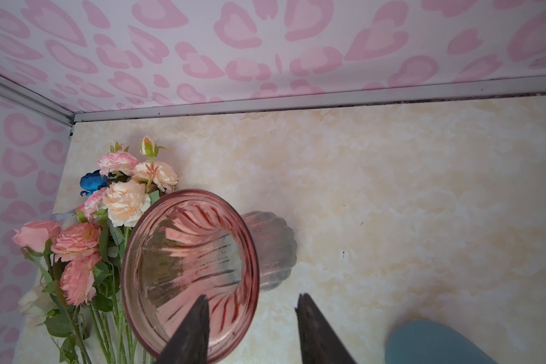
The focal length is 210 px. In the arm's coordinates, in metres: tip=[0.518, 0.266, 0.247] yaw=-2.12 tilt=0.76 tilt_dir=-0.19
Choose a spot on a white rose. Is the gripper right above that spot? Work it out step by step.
White rose: pixel (126, 199)
Spot straight below the gripper: (262, 294)
Offset right in the image ≈ -0.243 m
Offset up in the image ≈ 0.085 m
Image right, in the arm's axes = (cos(yaw), sin(yaw)) = (cos(-2.12), sin(-2.12)) = (-0.522, -0.853)
Image up, in the arm's axes = (-sin(yaw), cos(yaw)) = (0.853, -0.522)
Move = offset right · image right + offset up · image up = -0.243 · (-0.522, -0.853) + 0.085 · (0.853, -0.522) = (0.199, 0.163) m
New position = tip + move = (0.518, 0.266) + (0.199, 0.163) = (0.717, 0.429) m
Length of the move = √(0.199² + 0.163²) = 0.257 m
Lined up (within 0.02 m)? 0.257 ≥ 0.02, so no
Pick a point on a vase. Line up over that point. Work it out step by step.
Vase: pixel (196, 236)
Spot straight below the gripper: (262, 294)
Offset right in the image ≈ -0.055 m
Offset up in the image ≈ 0.031 m
Image right, in the arm's axes = (cos(yaw), sin(yaw)) = (cos(-2.12), sin(-2.12)) = (-0.522, -0.853)
Image up, in the arm's axes = (-sin(yaw), cos(yaw)) = (0.853, -0.522)
Move = offset right · image right + offset up · image up = -0.055 · (-0.522, -0.853) + 0.031 · (0.853, -0.522) = (0.055, 0.031) m
New position = tip + move = (0.518, 0.266) + (0.055, 0.031) = (0.573, 0.297) m
Length of the move = √(0.055² + 0.031²) = 0.063 m
Lined up to begin with (within 0.02 m)? 0.063 ≥ 0.02, so no
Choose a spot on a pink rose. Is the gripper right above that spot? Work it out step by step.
Pink rose: pixel (33, 234)
Spot straight below the gripper: (262, 294)
Offset right in the image ≈ -0.422 m
Offset up in the image ≈ 0.038 m
Image right, in the arm's axes = (cos(yaw), sin(yaw)) = (cos(-2.12), sin(-2.12)) = (-0.522, -0.853)
Image up, in the arm's axes = (-sin(yaw), cos(yaw)) = (0.853, -0.522)
Move = offset right · image right + offset up · image up = -0.422 · (-0.522, -0.853) + 0.038 · (0.853, -0.522) = (0.253, 0.340) m
New position = tip + move = (0.518, 0.266) + (0.253, 0.340) = (0.771, 0.606) m
Length of the move = √(0.253² + 0.340²) = 0.424 m
Lined up (within 0.02 m)? 0.424 ≥ 0.02, so no
